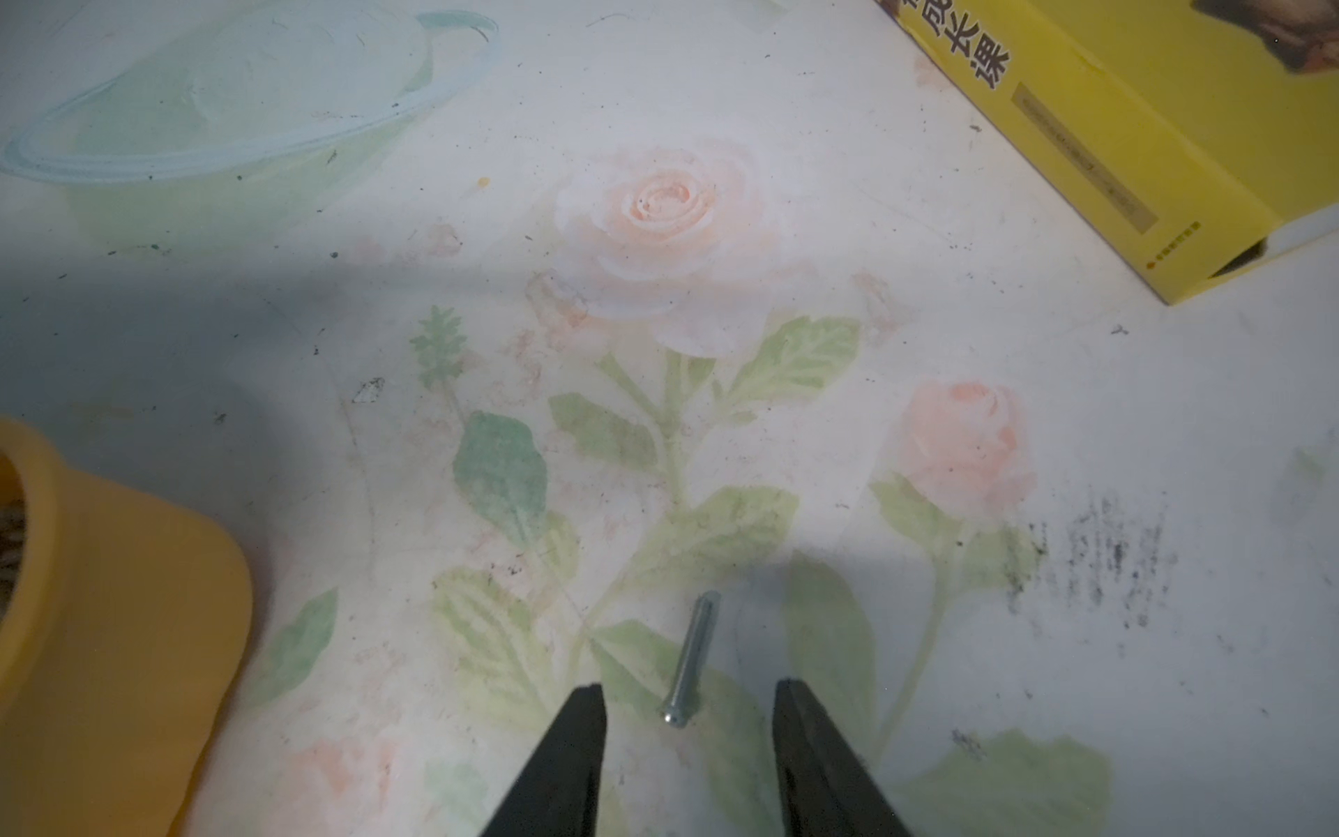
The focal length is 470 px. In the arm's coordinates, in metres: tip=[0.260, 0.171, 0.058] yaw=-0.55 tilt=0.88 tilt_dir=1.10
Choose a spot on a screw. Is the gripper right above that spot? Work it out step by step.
Screw: pixel (681, 704)
Where the gripper would land: (695, 688)
Error right in the image: about -0.005 m
Error up in the image: about -0.004 m
Image right, in the arm's axes = (cos(yaw), sin(yaw)) = (cos(-0.55), sin(-0.55)) = (0.853, -0.523)
Image up, in the arm's axes = (-sin(yaw), cos(yaw)) = (0.523, 0.853)
Move = error right * image right + error up * image up = -0.005 * (0.853, -0.523) + (-0.004) * (0.523, 0.853) = (-0.006, -0.001) m
Goal = tip + move = (0.260, 0.171) + (-0.006, -0.001) = (0.254, 0.170) m
Distance to move = sqrt((-0.006)^2 + (-0.001)^2) = 0.006 m
Lined up (within 0.02 m)? 0.006 < 0.02, so yes
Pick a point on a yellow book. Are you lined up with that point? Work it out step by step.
Yellow book: pixel (1169, 106)
Where the gripper would land: (695, 688)
Error right in the image: about 0.166 m
Error up in the image: about 0.171 m
Image right, in the arm's axes = (cos(yaw), sin(yaw)) = (cos(-0.55), sin(-0.55)) = (0.853, -0.523)
Image up, in the arm's axes = (-sin(yaw), cos(yaw)) = (0.523, 0.853)
Move = error right * image right + error up * image up = 0.166 * (0.853, -0.523) + 0.171 * (0.523, 0.853) = (0.231, 0.059) m
Goal = tip + move = (0.260, 0.171) + (0.231, 0.059) = (0.491, 0.230) m
Distance to move = sqrt(0.231^2 + 0.059^2) = 0.238 m
Lined up (within 0.02 m)? 0.238 >= 0.02, so no
